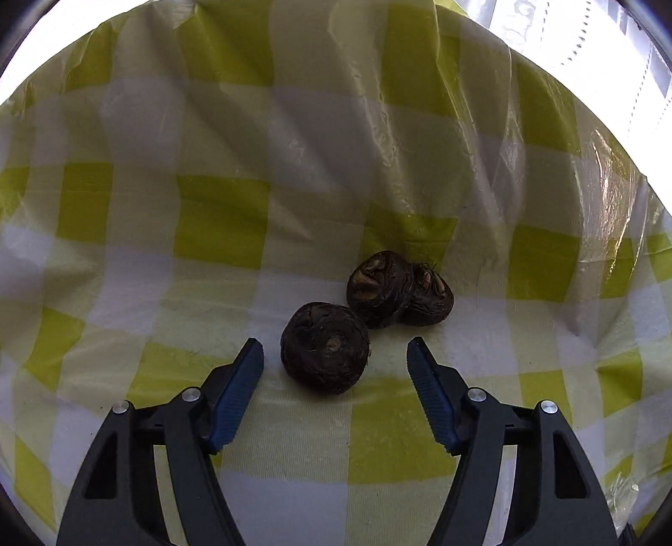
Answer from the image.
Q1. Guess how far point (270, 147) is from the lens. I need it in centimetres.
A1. 12 cm

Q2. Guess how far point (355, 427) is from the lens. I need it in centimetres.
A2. 11 cm

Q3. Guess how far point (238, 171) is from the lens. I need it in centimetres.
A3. 13 cm

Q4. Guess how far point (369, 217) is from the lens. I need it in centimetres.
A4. 14 cm

